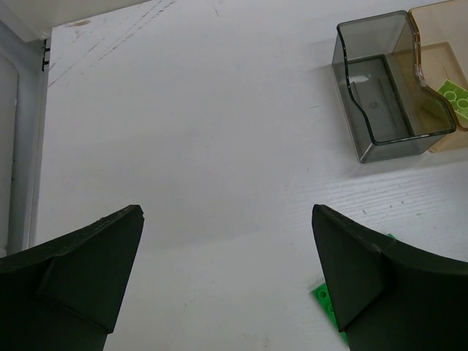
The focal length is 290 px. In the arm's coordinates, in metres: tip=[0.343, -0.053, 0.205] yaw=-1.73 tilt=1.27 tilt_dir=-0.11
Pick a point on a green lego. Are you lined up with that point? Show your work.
Green lego: at (452, 91)
Spot straight below the gripper: (257, 254)
Error right in the picture: about 0.231 m
Error up in the picture: about 0.171 m
Picture right, in the arm's axes = (cos(yaw), sin(yaw)) = (cos(-1.73), sin(-1.73)) = (-0.159, -0.987)
Picture up, in the arm's axes = (-sin(yaw), cos(yaw)) = (0.987, -0.159)
Move = error right * picture right + error up * picture up = 0.231 * (-0.159, -0.987) + 0.171 * (0.987, -0.159) = (0.132, -0.255) m
New position = tip + move = (0.343, -0.053) + (0.132, -0.255) = (0.475, -0.308) m
Length of the move = sqrt(0.132^2 + (-0.255)^2) = 0.287 m
Lined up (within 0.02 m)? 0.287 >= 0.02, so no
